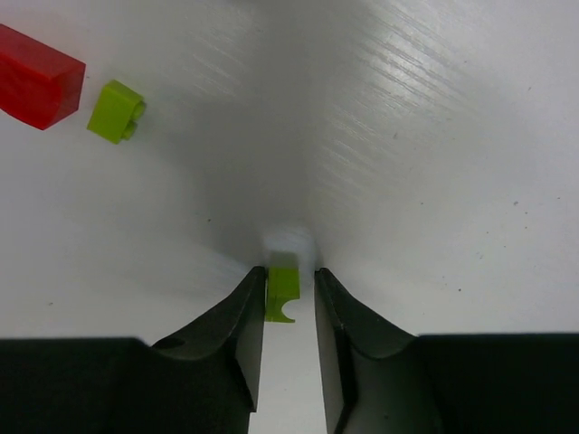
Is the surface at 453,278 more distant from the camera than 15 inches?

No

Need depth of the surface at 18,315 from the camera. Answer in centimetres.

16.3 centimetres or so.

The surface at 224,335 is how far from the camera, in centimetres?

Its depth is about 7.8 centimetres.

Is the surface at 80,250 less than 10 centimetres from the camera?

No

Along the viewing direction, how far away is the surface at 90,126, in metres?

It's roughly 0.107 metres from the lens.

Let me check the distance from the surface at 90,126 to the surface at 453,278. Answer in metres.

approx 0.150 metres

